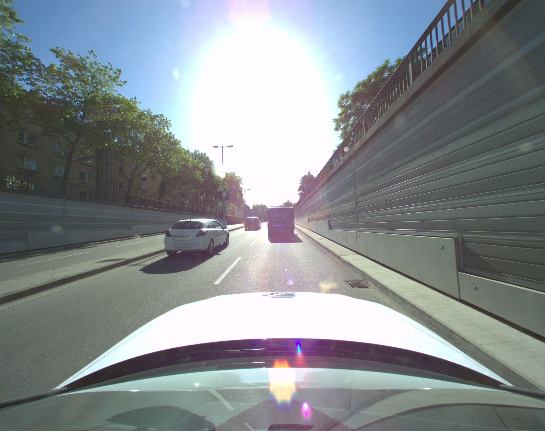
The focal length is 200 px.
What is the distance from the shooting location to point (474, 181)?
281 cm

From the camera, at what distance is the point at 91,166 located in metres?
30.6

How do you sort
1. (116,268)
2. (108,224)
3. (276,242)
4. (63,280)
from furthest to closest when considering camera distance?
(108,224), (276,242), (116,268), (63,280)

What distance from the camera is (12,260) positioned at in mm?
9745

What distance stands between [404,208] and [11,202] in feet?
58.9

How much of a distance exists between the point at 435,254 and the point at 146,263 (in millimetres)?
7811

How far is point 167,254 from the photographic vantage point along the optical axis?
6.87 metres

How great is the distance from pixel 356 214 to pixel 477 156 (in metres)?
4.50

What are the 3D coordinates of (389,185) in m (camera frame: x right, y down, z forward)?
(2.76, -0.69, 4.95)

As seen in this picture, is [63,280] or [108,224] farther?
[108,224]

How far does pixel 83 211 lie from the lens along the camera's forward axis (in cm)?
1473

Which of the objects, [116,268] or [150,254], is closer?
[116,268]

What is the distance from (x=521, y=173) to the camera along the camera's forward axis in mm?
2262

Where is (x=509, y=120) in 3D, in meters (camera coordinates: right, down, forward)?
(2.70, -1.06, 2.36)

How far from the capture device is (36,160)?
78.0 feet

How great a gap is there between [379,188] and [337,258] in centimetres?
291

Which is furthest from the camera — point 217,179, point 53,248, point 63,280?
point 217,179

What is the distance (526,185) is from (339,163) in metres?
6.58

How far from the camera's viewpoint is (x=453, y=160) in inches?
123

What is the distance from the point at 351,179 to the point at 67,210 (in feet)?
58.5

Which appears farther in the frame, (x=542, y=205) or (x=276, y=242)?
(x=276, y=242)

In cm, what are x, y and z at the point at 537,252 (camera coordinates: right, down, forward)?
(276, 40, 216)

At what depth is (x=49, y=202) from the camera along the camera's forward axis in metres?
12.6
